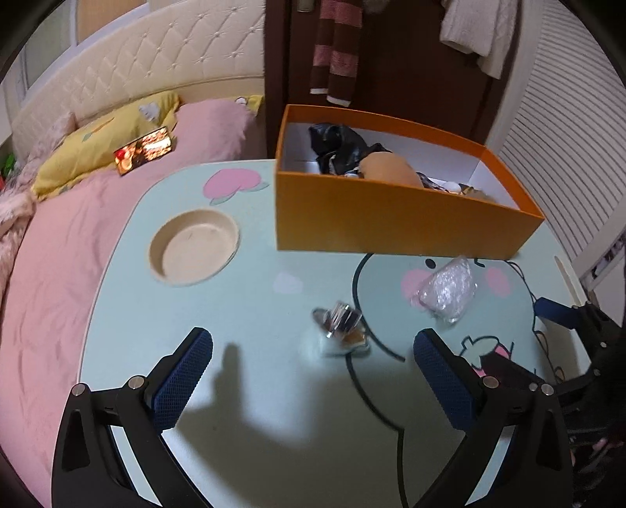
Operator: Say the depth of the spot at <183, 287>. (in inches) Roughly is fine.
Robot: 6 inches.
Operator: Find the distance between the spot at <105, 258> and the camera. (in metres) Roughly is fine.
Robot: 0.27 metres.
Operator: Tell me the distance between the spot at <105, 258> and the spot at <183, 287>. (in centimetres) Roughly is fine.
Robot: 26 centimetres.
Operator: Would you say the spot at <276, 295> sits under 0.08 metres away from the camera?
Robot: No.
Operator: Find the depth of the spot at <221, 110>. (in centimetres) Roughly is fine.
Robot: 53 centimetres.
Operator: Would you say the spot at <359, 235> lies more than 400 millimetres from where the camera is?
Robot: No.
